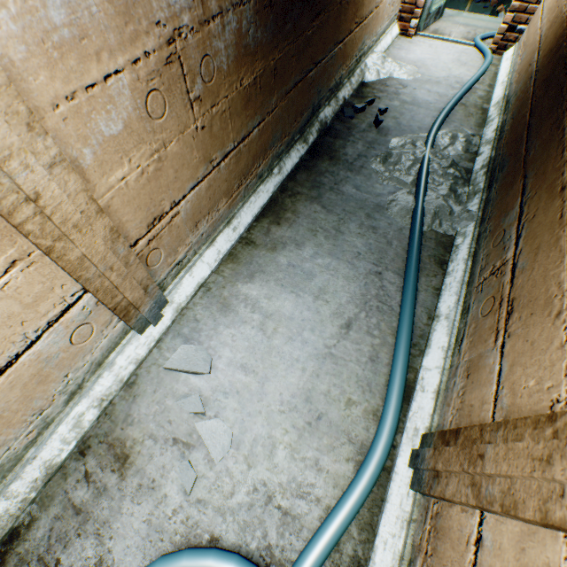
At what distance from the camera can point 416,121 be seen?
315cm

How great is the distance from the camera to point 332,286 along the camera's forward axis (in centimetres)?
204

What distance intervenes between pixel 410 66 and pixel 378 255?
11.0 ft

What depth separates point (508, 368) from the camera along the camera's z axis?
3.52 ft

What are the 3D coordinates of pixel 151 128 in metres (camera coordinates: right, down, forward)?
(-0.58, -0.68, 1.24)

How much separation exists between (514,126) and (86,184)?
3.10 meters

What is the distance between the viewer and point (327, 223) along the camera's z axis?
235cm

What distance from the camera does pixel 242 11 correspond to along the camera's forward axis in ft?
4.71

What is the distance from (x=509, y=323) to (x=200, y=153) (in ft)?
5.64

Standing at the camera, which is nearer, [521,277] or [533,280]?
[533,280]

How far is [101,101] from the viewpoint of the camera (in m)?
1.01

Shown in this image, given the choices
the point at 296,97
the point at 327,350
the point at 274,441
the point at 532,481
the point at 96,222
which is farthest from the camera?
the point at 296,97

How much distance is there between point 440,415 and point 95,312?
1.78 meters

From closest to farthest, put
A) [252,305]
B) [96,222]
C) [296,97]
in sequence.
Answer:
[96,222], [252,305], [296,97]

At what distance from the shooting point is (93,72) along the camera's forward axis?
950 millimetres

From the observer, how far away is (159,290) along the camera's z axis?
5.52 ft

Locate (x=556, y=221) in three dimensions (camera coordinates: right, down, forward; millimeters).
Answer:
(1142, -261, 1185)

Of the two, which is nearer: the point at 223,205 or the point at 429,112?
the point at 223,205

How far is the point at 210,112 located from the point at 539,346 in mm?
1786

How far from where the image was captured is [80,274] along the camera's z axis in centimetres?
117

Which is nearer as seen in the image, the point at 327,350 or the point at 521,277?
the point at 521,277

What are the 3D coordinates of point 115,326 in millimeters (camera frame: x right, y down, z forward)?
(-907, 232, 1531)

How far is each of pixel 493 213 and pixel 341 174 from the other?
4.18ft
